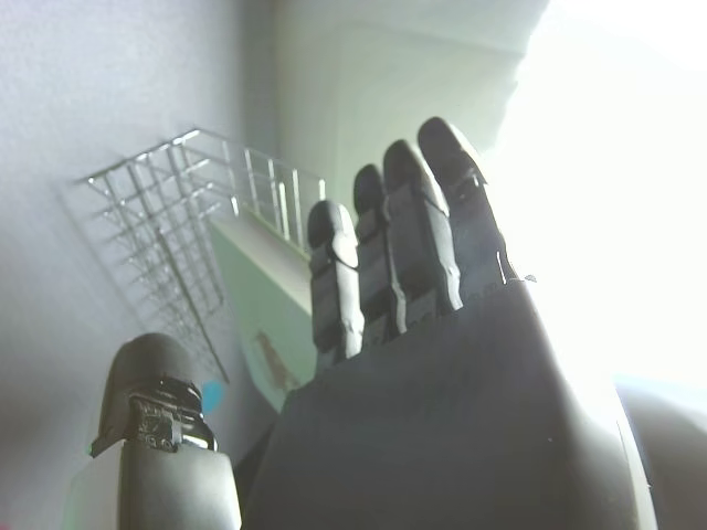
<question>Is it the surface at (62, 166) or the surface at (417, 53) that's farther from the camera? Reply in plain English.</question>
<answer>I think the surface at (417, 53).</answer>
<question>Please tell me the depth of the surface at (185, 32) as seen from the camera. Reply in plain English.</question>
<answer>Depth: 12 in.</answer>
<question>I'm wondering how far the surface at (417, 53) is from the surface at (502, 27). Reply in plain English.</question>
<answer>Just about 3 in.</answer>
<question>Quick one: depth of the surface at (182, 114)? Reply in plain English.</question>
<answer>Depth: 13 in.</answer>
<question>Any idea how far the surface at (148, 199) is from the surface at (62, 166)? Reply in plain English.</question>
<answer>Looks like 3 in.</answer>
